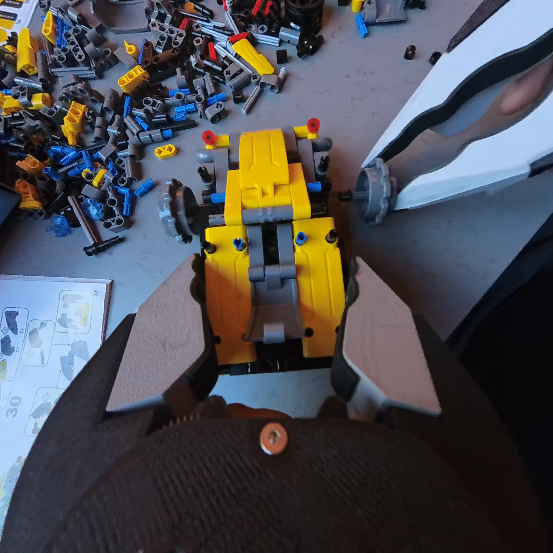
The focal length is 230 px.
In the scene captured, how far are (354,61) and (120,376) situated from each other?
0.826ft

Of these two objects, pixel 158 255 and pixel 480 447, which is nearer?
pixel 480 447

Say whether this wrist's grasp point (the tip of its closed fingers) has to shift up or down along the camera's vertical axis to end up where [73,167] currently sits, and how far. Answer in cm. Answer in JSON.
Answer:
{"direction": "up", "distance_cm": 6.7}

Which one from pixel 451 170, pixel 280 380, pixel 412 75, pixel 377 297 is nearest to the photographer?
pixel 377 297

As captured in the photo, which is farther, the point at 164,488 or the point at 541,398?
the point at 541,398

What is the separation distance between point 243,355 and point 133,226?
128mm

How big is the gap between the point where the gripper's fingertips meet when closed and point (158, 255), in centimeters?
8.6

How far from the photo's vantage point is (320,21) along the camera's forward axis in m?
0.181

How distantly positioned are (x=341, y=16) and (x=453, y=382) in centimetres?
26.9

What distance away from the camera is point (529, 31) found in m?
0.097

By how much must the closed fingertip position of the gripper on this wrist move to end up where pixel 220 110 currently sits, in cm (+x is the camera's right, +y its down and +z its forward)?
(-4.1, -10.8, 1.9)

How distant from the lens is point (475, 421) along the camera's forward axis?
5.6 cm

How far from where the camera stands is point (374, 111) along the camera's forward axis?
0.176m

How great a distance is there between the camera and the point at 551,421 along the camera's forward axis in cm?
15.0

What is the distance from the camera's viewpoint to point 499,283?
0.707ft

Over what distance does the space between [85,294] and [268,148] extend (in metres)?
0.158

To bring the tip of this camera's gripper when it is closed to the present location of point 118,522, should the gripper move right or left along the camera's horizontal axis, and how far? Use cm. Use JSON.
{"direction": "left", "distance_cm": 2.7}

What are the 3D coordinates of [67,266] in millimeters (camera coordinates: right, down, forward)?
(-151, -7, 168)

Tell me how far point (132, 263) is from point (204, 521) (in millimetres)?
165

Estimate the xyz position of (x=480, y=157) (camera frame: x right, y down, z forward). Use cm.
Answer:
(9.6, -5.5, 10.9)

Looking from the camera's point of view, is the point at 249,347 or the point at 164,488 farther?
the point at 249,347

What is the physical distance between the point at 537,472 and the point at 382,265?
0.540 ft

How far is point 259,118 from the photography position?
7.03 inches

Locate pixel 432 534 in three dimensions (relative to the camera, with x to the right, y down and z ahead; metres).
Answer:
(0.026, 0.043, 0.038)

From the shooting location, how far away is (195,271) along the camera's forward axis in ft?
0.364

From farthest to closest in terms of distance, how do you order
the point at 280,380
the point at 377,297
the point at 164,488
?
1. the point at 280,380
2. the point at 377,297
3. the point at 164,488

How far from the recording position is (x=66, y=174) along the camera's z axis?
0.171 meters
